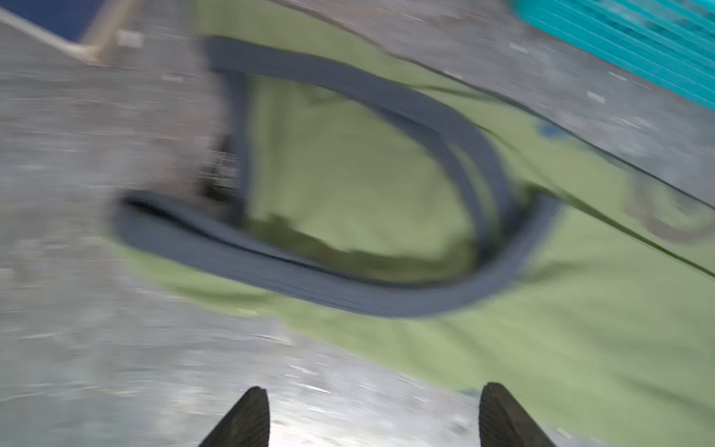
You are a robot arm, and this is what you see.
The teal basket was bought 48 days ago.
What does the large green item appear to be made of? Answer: It seems to be made of fabric.
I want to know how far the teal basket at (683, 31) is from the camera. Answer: 187 millimetres
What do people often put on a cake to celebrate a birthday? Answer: Candles
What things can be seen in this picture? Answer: Green item with grey trim, teal basket, blue panel with a tan edge, dark gripper tips, floor
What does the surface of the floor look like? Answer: It is mottled and uneven, with pale specks and blotches scattered across it.
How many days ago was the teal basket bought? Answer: 48 days
